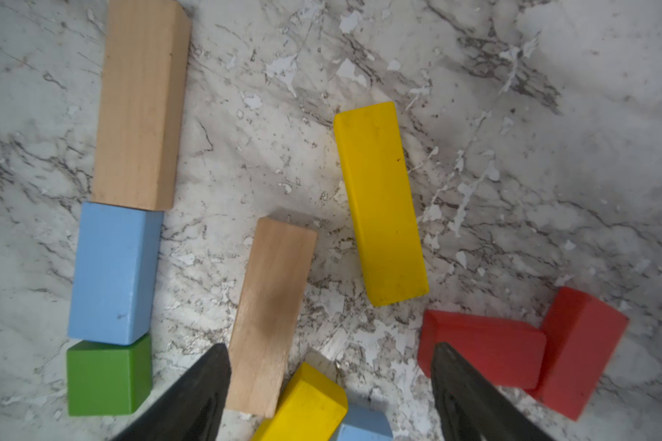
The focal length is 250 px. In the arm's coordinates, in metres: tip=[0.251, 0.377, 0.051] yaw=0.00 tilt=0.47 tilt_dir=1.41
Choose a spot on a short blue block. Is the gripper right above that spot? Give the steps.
Short blue block: at (120, 233)
Going straight down, the gripper lands at: (319, 316)
Offset right in the picture: about -0.094 m
Offset up in the picture: about 0.043 m
Picture right, in the arm's axes = (cos(yaw), sin(yaw)) = (cos(0.00), sin(0.00)) = (1.000, 0.000)
Picture up, in the arm's axes = (-sin(yaw), cos(yaw)) = (0.000, 1.000)
Move = offset right * picture right + offset up * picture up = -0.094 * (1.000, 0.000) + 0.043 * (0.000, 1.000) = (-0.094, 0.043) m
Target = tip + move = (0.251, 0.377) + (-0.094, 0.043) = (0.157, 0.420) m
Distance to move = sqrt((-0.094)^2 + 0.043^2) = 0.103 m
Lined up (within 0.02 m)? 0.103 >= 0.02, so no
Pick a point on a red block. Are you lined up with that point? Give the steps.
Red block: at (502, 345)
Going straight down, the gripper lands at: (319, 316)
Offset right in the picture: about 0.094 m
Offset up in the picture: about -0.010 m
Picture right, in the arm's axes = (cos(yaw), sin(yaw)) = (cos(0.00), sin(0.00)) = (1.000, 0.000)
Picture up, in the arm's axes = (-sin(yaw), cos(yaw)) = (0.000, 1.000)
Move = offset right * picture right + offset up * picture up = 0.094 * (1.000, 0.000) + (-0.010) * (0.000, 1.000) = (0.094, -0.010) m
Target = tip + move = (0.251, 0.377) + (0.094, -0.010) = (0.345, 0.367) m
Distance to move = sqrt(0.094^2 + (-0.010)^2) = 0.095 m
Lined up (within 0.02 m)? 0.095 >= 0.02, so no
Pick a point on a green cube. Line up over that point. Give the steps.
Green cube: at (110, 382)
Going straight down, the gripper lands at: (319, 316)
Offset right in the picture: about -0.100 m
Offset up in the picture: about -0.023 m
Picture right, in the arm's axes = (cos(yaw), sin(yaw)) = (cos(0.00), sin(0.00)) = (1.000, 0.000)
Picture up, in the arm's axes = (-sin(yaw), cos(yaw)) = (0.000, 1.000)
Move = offset right * picture right + offset up * picture up = -0.100 * (1.000, 0.000) + (-0.023) * (0.000, 1.000) = (-0.100, -0.023) m
Target = tip + move = (0.251, 0.377) + (-0.100, -0.023) = (0.151, 0.354) m
Distance to move = sqrt((-0.100)^2 + (-0.023)^2) = 0.103 m
Lined up before moving (within 0.02 m)? 0.103 >= 0.02, so no
